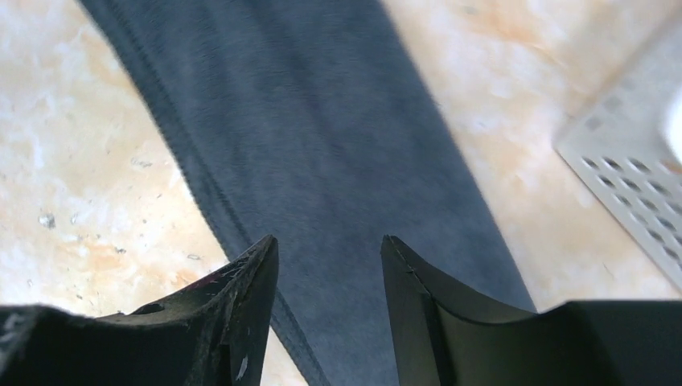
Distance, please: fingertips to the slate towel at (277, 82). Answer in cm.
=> Something like 10.3 centimeters.
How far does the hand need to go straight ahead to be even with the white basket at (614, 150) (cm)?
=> Looks like 5.0 centimeters.
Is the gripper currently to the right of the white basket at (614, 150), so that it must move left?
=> No
